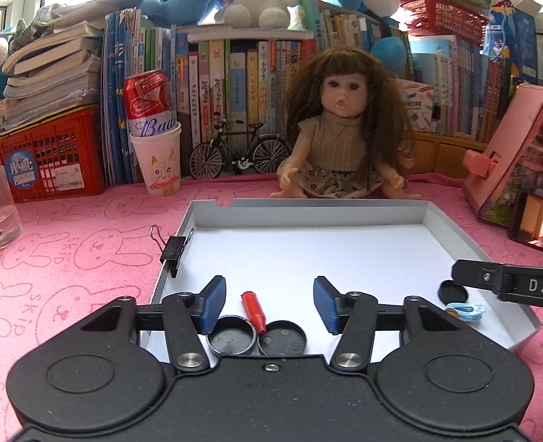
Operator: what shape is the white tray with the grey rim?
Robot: Rectangular
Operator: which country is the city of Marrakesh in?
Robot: Morocco
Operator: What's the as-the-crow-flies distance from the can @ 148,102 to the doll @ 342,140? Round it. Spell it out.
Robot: Twenty-eight centimetres
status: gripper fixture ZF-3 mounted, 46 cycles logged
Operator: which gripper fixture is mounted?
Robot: The mounted gripper fixture is ZF-3.
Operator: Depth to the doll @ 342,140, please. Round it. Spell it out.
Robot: Thirty-seven centimetres
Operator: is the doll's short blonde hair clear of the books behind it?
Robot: The doll's hair is long and brown, not short and blonde.
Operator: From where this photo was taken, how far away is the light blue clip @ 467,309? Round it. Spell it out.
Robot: Eighteen centimetres
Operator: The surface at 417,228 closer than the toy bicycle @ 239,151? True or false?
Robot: True
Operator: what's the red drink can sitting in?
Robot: A pale cup with an animal face
